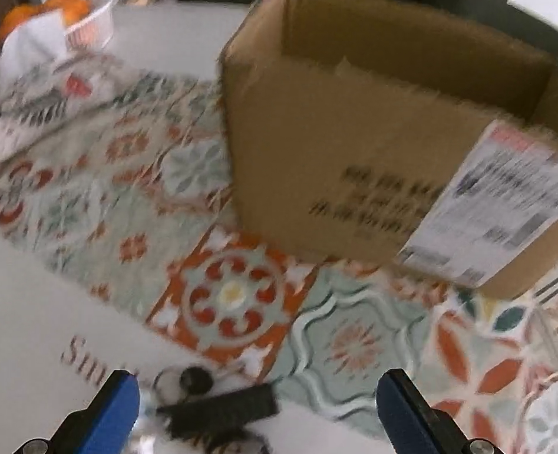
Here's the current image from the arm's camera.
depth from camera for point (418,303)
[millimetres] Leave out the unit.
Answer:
253
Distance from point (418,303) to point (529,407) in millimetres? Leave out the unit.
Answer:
126
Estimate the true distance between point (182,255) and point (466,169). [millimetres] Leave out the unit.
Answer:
209
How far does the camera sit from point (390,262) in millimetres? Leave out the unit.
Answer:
256
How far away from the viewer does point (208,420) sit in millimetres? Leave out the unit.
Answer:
177
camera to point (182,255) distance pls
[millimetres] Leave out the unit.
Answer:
275
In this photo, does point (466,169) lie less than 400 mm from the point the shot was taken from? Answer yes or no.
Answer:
Yes.
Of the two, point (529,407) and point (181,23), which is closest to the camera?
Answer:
point (529,407)
